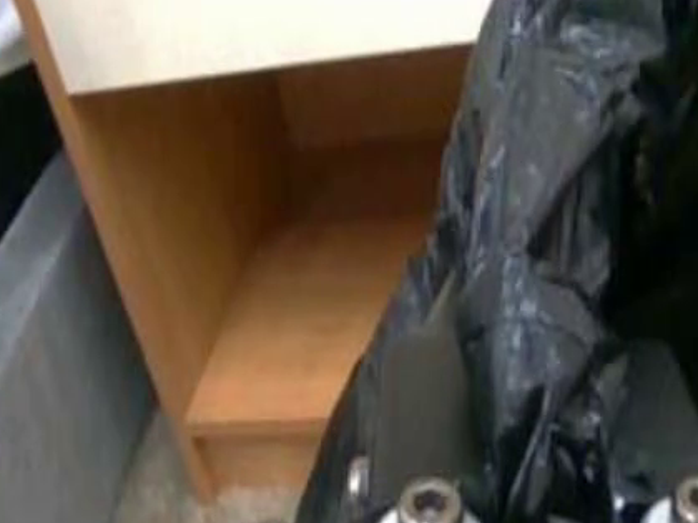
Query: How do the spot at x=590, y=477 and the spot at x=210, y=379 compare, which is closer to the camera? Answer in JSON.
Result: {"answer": "spot at x=590, y=477"}
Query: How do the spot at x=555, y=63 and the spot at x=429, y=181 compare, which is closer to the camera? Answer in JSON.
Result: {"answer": "spot at x=555, y=63"}
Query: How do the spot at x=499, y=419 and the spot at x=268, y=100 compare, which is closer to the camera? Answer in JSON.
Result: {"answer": "spot at x=499, y=419"}
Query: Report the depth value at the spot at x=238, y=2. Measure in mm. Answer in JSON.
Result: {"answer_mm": 452}
